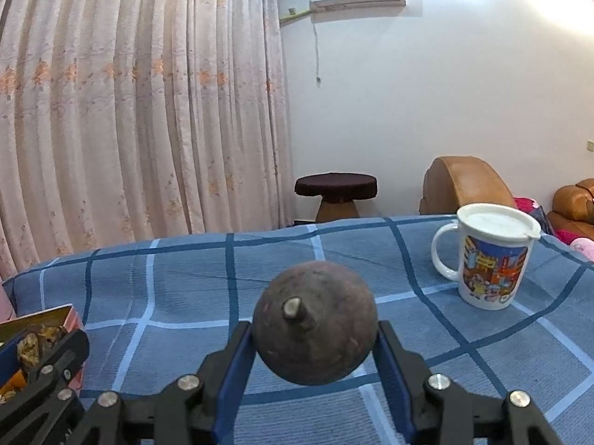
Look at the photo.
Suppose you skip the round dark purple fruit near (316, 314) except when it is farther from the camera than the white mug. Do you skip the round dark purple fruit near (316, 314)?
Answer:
yes
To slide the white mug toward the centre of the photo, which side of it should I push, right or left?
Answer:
right
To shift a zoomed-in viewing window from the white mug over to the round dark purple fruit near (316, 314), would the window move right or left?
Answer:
left
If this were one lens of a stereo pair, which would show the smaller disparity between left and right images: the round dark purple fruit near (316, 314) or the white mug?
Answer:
the white mug
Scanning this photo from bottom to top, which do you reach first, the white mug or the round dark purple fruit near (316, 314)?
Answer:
the round dark purple fruit
